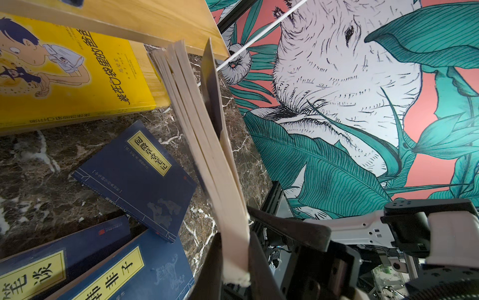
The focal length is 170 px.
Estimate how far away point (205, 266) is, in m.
0.069
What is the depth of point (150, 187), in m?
0.311
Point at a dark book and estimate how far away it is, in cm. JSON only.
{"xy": [133, 173], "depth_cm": 29.7}
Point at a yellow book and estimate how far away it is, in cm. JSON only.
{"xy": [72, 77], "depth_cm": 23.5}
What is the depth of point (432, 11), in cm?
49.2
